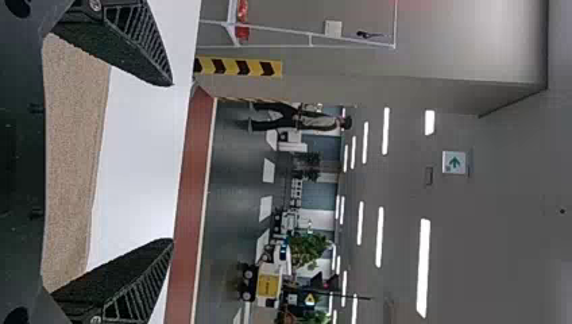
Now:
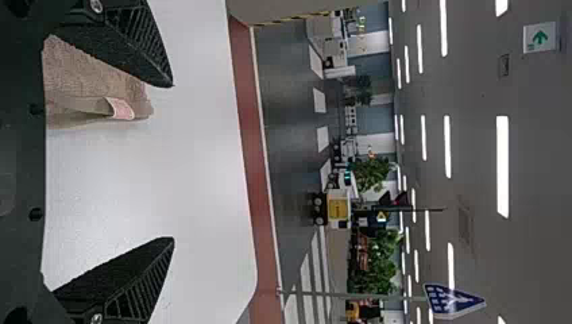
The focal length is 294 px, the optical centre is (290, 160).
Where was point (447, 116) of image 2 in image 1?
[382, 208]
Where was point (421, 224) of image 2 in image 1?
[349, 311]
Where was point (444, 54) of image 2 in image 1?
[384, 153]
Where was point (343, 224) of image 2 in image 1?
[270, 303]
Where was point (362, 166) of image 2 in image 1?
[299, 241]
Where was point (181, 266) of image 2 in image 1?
out of view
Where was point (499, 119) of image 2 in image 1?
[423, 222]
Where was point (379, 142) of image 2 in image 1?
[320, 218]
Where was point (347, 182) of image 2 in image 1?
[282, 257]
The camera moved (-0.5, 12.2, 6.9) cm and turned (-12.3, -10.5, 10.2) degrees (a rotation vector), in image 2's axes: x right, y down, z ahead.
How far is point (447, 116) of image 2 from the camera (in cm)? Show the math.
In image 1: (382, 208)
Lens distortion: small
Corrected for the turn = (382, 208) rotated by (12.3, 10.5, -10.2) degrees = (447, 123)
Disparity in y = 123 − 116 = 7 px, too small to triangulate
Depth ≈ 594.2 cm
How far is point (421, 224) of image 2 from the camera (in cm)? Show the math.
In image 1: (349, 311)
Lens distortion: small
Corrected for the turn = (349, 311) rotated by (12.3, 10.5, -10.2) degrees = (421, 228)
Disparity in y = 228 − 224 = 4 px, too small to triangulate
Depth ≈ 860.6 cm
